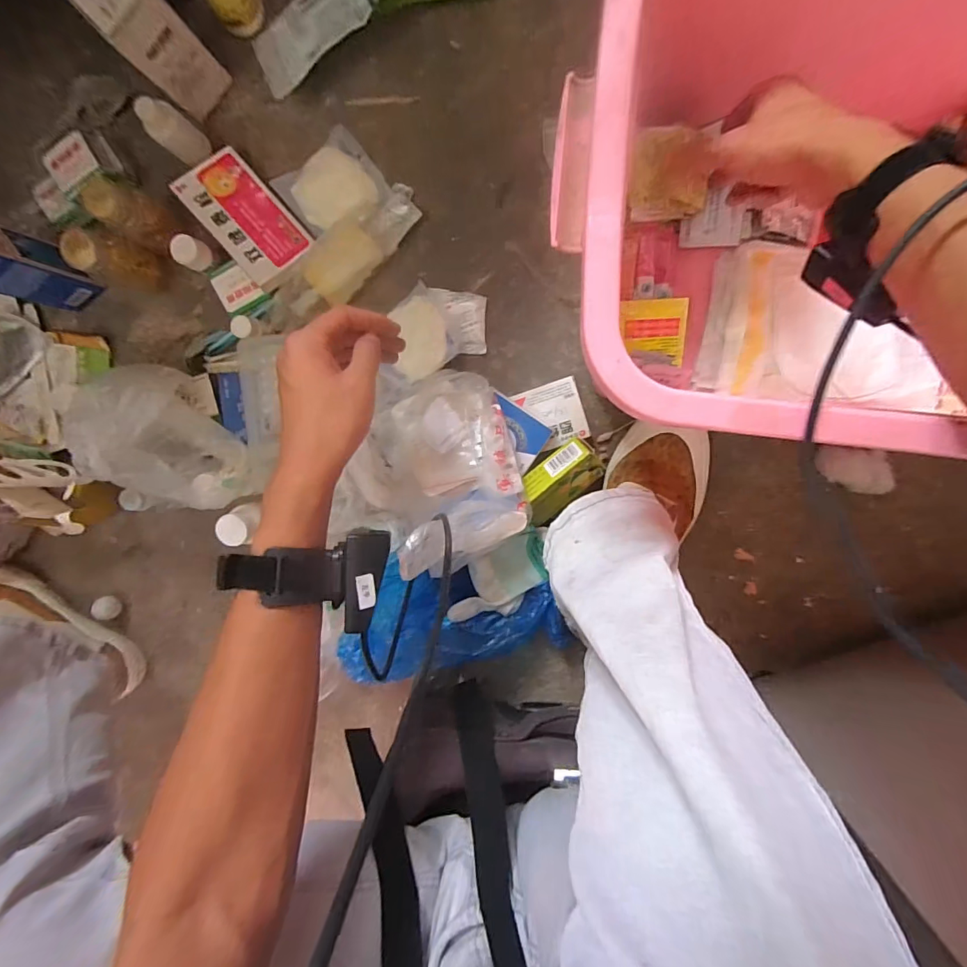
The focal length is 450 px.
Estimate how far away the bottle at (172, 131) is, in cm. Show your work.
Edges: (134, 100), (208, 157)
Real size ≈ 9.9 cm
Size in pixels = √((208 - 134)² + (157 - 100)²) = 93 px
Depth = focal length · real size / size in pixels = 450 · 9.9 / 93 = 47.9 cm
